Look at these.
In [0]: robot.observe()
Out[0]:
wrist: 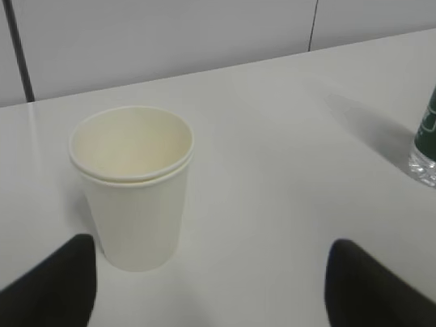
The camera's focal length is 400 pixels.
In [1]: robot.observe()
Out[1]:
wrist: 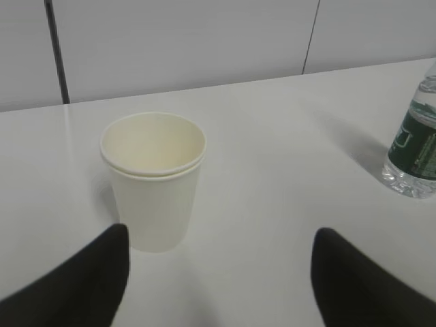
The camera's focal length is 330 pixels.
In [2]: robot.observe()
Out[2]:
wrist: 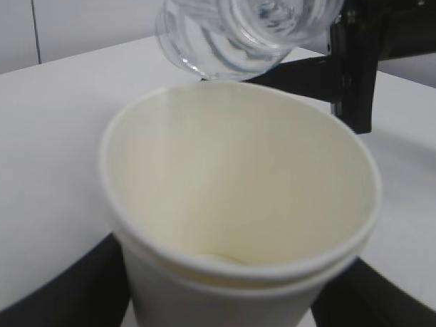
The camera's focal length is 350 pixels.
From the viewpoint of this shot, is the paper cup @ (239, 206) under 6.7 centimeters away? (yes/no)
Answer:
no
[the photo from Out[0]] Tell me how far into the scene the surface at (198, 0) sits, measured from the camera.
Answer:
About 47 centimeters.
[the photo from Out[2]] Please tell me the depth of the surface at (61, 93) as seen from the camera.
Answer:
Roughly 34 centimeters.
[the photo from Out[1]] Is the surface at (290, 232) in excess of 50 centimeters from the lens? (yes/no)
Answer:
no
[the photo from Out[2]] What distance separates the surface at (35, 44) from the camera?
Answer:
Its depth is about 40 centimeters.
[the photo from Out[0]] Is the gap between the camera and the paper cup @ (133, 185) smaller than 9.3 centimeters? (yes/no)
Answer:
no
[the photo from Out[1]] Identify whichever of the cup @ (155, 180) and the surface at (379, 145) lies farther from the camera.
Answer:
The surface at (379, 145) is deeper.
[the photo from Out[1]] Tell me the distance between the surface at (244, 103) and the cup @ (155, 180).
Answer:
The distance is about 30 centimeters.
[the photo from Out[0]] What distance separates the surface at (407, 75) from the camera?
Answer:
The camera is 52 centimeters from the surface at (407, 75).
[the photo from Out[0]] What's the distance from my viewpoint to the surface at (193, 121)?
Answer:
Looks like 41 centimeters.
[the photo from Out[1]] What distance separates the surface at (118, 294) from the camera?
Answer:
About 11 centimeters.
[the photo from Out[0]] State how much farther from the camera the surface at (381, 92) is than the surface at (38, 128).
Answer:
It's 10 centimeters farther away.
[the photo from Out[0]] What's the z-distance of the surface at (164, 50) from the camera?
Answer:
Maybe 49 centimeters.
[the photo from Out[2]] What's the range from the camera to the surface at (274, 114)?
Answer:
Around 12 centimeters.
